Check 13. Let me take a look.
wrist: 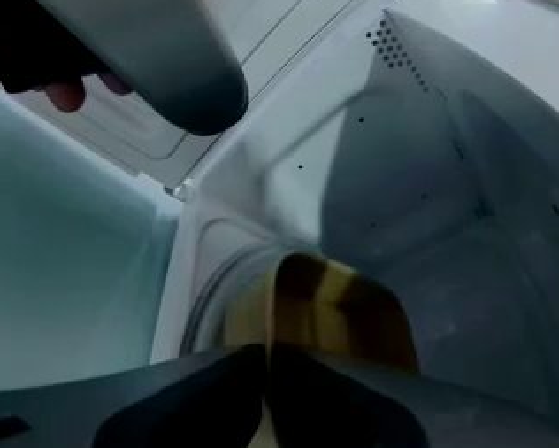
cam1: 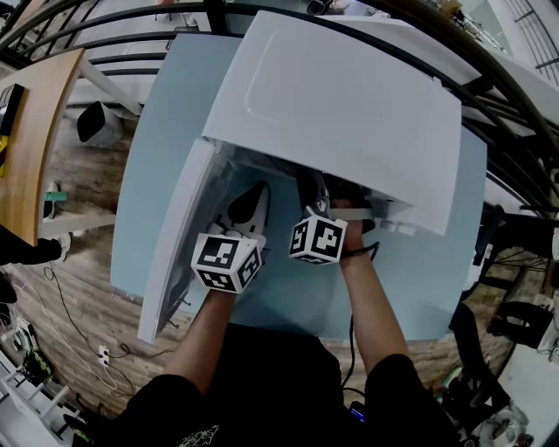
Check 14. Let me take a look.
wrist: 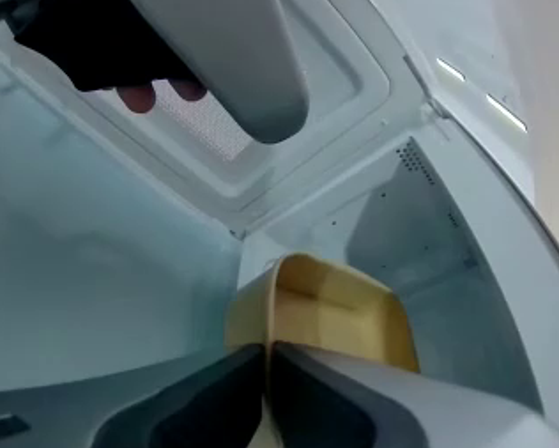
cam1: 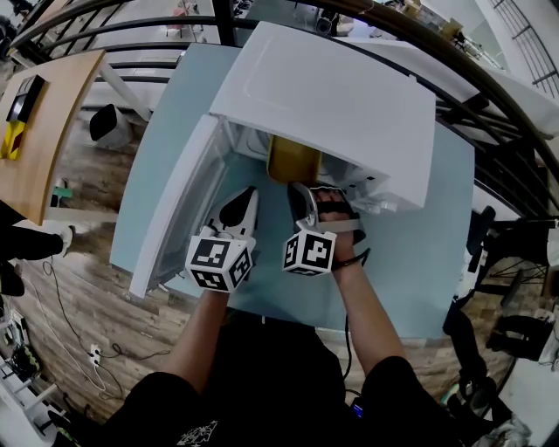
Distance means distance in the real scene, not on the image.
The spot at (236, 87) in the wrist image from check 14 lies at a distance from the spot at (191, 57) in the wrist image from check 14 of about 1.5 cm.
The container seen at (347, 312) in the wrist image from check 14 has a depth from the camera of 20.4 cm.
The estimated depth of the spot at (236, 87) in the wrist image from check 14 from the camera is 7.2 cm.
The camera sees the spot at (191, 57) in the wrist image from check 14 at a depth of 6.3 cm.
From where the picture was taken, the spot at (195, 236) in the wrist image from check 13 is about 18.5 cm away.
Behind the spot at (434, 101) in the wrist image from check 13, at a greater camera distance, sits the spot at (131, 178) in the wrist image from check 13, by 5.1 cm.
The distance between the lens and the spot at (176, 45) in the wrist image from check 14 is 5.9 cm.
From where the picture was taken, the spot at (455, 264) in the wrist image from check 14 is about 34.2 cm away.
